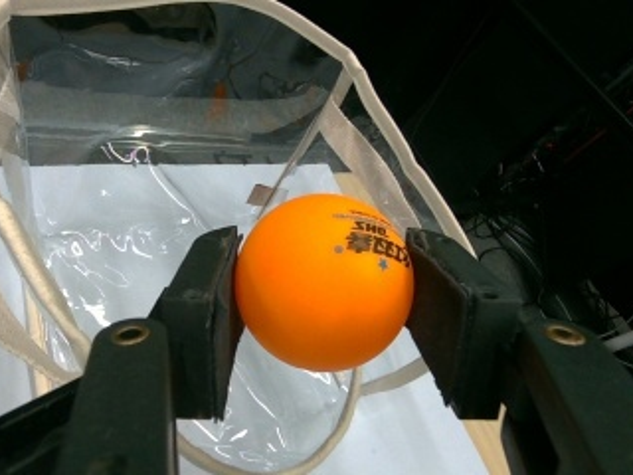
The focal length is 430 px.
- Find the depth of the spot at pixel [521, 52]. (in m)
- approximately 1.25m
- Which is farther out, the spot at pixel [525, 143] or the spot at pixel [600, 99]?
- the spot at pixel [525, 143]
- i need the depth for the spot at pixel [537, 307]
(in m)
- approximately 1.61m
